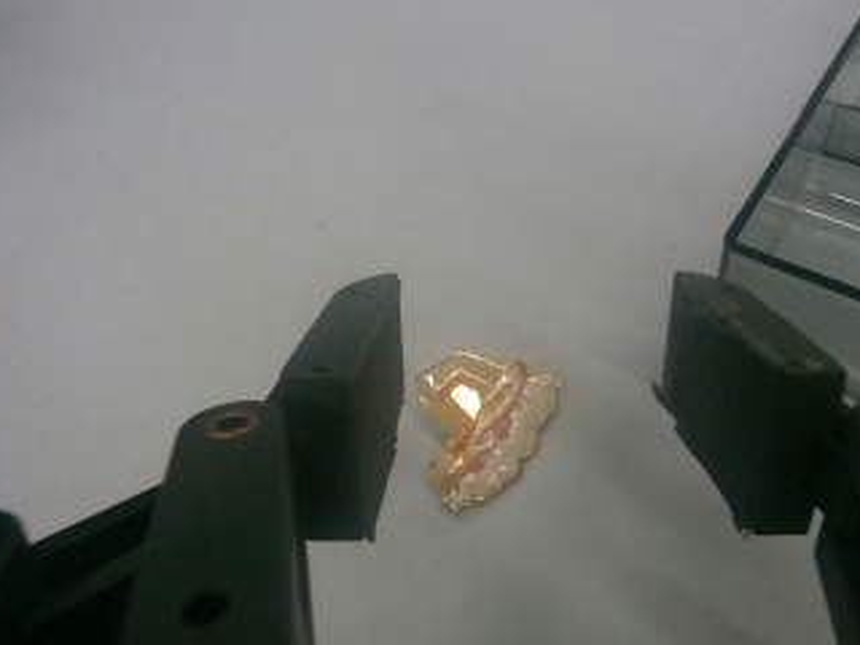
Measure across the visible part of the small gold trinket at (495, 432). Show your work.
Actual span ≈ 3.0 cm
Edge pixels: (483, 357), (504, 487)
Apparent span = √((504 − 483)² + (487 − 357)²) = 132 px
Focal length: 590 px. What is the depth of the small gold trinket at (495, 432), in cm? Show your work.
Distance = focal length × actual span ÷ apparent span = 590 × 3.0 ÷ 132 = 13.4 cm
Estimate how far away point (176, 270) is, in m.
0.184
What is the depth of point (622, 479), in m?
0.128
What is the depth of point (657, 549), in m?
0.120
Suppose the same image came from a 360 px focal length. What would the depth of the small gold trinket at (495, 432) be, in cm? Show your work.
Distance = focal length × actual span ÷ apparent span = 360 × 3.0 ÷ 132 = 8.2 cm
